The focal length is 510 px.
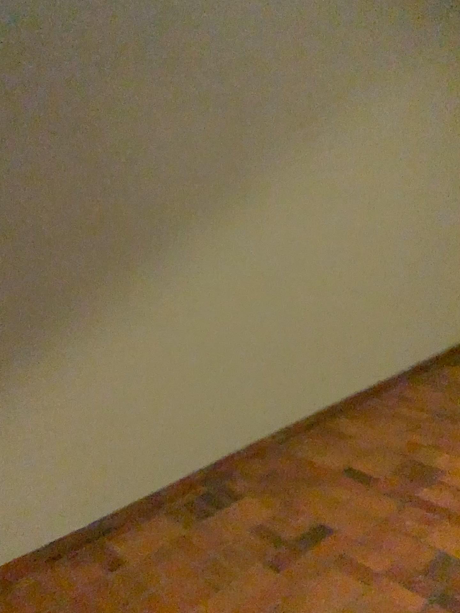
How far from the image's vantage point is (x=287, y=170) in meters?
3.08

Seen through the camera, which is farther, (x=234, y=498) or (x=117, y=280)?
(x=234, y=498)

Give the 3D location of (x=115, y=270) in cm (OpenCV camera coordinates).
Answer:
(-54, -14, 239)

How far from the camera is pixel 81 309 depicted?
2303 millimetres

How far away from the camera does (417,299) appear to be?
155 inches

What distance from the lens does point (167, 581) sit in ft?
7.03

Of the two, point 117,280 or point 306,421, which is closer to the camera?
point 117,280

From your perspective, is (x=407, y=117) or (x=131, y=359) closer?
(x=131, y=359)

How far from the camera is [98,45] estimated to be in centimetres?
217

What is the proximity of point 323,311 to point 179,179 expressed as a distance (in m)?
1.44

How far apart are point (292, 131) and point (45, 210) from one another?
1636mm

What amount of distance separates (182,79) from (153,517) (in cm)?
220

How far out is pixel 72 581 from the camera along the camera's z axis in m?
2.17

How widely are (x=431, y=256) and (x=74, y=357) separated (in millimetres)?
2825

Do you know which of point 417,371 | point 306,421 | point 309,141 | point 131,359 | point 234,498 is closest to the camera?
point 131,359

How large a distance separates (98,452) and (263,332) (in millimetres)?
1196

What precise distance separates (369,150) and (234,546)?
2.64 m

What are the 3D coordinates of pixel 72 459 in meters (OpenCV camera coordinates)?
(-0.73, 0.74, 2.35)

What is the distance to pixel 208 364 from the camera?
9.34 feet

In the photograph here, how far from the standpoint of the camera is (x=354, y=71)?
3.38 metres

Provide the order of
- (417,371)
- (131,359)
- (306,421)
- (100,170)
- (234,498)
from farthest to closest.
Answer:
(417,371)
(306,421)
(234,498)
(131,359)
(100,170)

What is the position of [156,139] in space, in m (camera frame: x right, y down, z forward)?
(-0.35, -0.78, 2.45)

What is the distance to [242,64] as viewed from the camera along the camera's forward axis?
275cm
